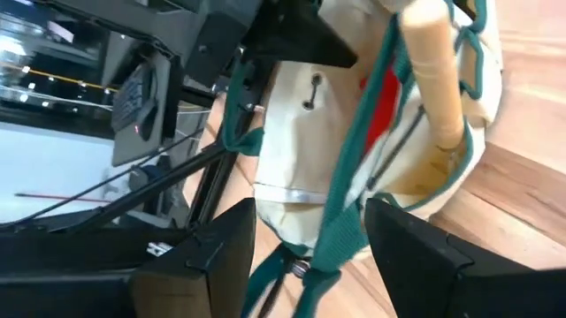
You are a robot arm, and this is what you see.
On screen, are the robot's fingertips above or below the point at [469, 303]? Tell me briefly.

In the frame, the robot's fingertips are above the point at [469, 303].

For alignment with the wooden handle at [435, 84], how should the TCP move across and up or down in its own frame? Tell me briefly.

Move 5.4 cm right and 4.3 cm up.

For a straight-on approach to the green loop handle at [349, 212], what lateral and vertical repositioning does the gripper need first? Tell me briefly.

Shift 2.5 cm right and 3.2 cm down.

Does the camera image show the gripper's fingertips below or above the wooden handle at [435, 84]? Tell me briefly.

The gripper's fingertips appear below the wooden handle at [435, 84] in the camera image.

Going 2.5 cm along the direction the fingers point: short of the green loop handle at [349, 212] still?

yes

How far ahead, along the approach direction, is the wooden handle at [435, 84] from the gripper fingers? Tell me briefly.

Around 3.4 cm to go.

